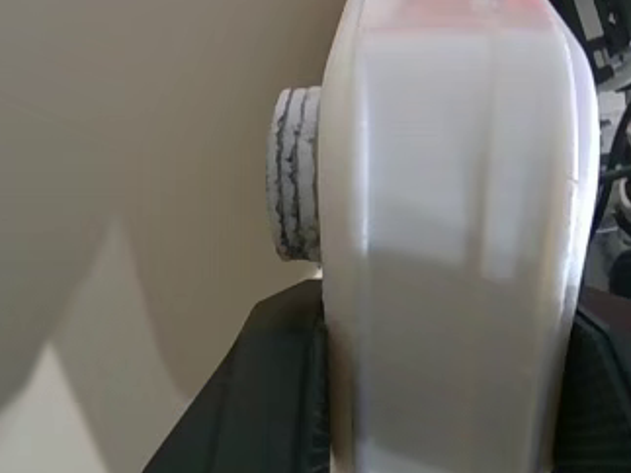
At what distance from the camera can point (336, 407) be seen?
7.9 centimetres

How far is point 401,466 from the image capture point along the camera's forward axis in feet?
0.265

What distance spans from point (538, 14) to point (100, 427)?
8.2 cm

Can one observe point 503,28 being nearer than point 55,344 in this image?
Yes

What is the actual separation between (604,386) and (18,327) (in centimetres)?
7.1

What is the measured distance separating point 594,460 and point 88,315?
72 millimetres

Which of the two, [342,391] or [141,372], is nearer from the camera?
[342,391]

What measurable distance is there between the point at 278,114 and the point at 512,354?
0.122ft

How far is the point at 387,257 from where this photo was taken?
0.233 ft

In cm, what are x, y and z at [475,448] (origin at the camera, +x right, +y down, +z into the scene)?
(1.7, 2.2, 7.9)

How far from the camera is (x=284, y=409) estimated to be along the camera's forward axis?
66 mm

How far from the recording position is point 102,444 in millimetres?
113

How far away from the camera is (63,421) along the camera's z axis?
10.6 centimetres

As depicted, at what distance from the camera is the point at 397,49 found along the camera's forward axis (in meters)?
0.067

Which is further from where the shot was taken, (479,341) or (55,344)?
(55,344)

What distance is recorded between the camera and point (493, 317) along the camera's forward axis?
0.072 meters

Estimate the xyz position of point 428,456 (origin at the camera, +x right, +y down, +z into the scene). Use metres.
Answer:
(0.012, 0.023, 0.080)

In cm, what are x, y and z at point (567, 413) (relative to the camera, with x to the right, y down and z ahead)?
(2.6, 1.8, 7.7)

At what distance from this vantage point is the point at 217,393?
6.9 cm
